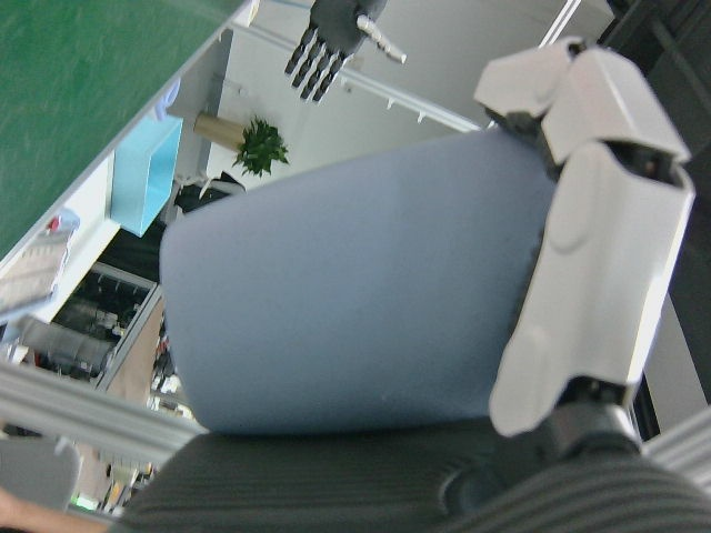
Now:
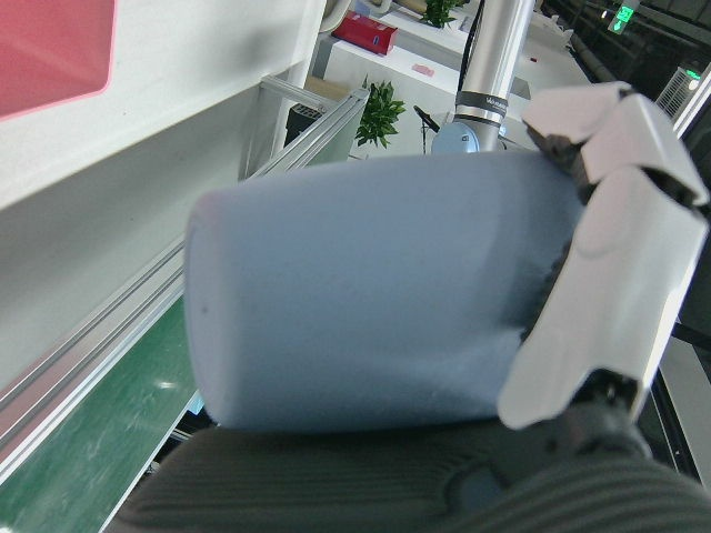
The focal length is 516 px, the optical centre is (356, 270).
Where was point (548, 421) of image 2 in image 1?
on the gripper
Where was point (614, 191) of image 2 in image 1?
moved
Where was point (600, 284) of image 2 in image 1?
moved
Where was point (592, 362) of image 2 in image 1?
moved
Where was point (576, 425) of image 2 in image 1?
on the gripper
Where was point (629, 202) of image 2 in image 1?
moved
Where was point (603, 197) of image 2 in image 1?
moved
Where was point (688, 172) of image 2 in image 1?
moved
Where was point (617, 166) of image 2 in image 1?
moved
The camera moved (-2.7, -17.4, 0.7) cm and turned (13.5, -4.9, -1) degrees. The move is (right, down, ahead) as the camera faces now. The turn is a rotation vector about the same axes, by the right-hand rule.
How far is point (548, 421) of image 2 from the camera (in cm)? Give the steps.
In image 1: it moves with the camera, so can't triangulate
Depth ≈ 7.6 cm
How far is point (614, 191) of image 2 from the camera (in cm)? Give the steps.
In image 1: it moved, so can't triangulate
Depth ≈ 8.4 cm
